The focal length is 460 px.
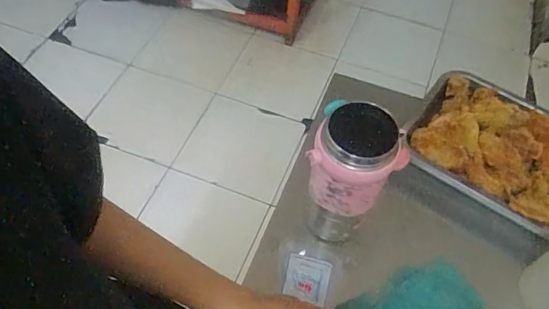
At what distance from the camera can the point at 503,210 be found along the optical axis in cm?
67.1

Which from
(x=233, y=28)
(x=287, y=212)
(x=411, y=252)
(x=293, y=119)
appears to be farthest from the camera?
(x=233, y=28)

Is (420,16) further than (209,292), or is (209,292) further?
(420,16)

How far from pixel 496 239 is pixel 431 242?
0.099m

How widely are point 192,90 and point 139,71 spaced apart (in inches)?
10.52

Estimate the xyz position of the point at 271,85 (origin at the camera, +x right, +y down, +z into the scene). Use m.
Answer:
(-0.014, -0.297, 2.070)

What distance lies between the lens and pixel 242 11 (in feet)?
7.122

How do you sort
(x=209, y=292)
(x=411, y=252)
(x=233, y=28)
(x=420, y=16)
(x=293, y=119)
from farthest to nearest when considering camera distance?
(x=420, y=16) > (x=233, y=28) > (x=293, y=119) > (x=411, y=252) > (x=209, y=292)

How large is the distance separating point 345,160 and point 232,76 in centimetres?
169.2

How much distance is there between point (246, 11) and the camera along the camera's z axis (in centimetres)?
217.6

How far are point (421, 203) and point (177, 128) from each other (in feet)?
4.464

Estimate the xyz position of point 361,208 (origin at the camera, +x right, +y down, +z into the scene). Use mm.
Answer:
(106, 68, 562)

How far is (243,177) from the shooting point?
5.436 feet

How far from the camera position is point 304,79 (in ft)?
6.771

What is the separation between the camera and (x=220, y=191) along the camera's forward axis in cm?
174.3

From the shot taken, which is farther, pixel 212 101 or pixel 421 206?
pixel 212 101

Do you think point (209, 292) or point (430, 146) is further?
point (430, 146)

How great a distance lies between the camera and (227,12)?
2214mm

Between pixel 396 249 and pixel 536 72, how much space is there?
2.208 m

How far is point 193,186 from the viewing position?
1.776 meters

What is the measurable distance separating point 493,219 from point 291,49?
165.0cm

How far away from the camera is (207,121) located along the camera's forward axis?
6.285 feet

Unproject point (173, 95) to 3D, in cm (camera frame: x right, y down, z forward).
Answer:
(-45.4, -25.7, 207.4)
